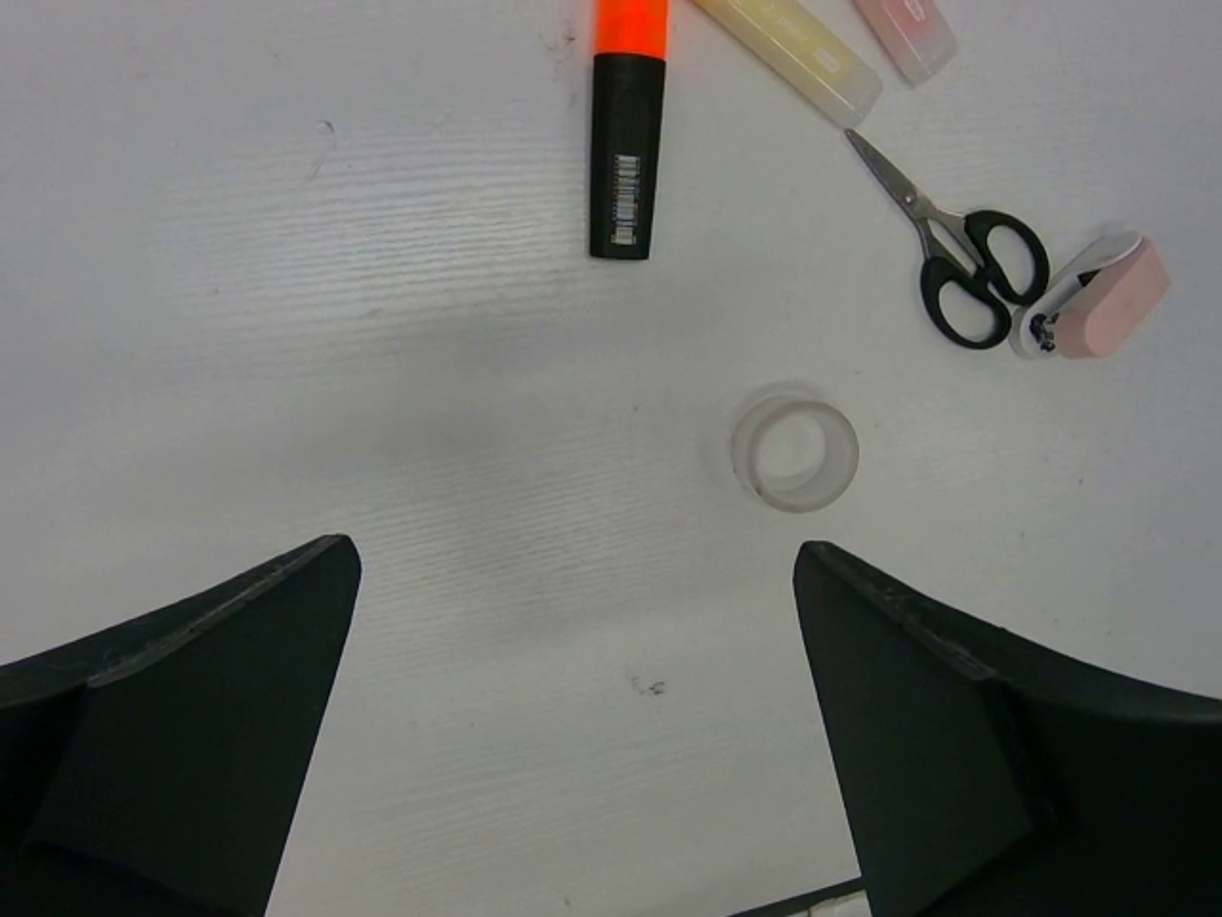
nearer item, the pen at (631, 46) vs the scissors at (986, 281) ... The pen.
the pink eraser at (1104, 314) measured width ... 2.6 cm.
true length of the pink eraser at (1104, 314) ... 6.0 cm.
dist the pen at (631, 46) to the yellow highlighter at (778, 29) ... 6.1 cm.
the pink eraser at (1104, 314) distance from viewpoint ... 30.6 cm.
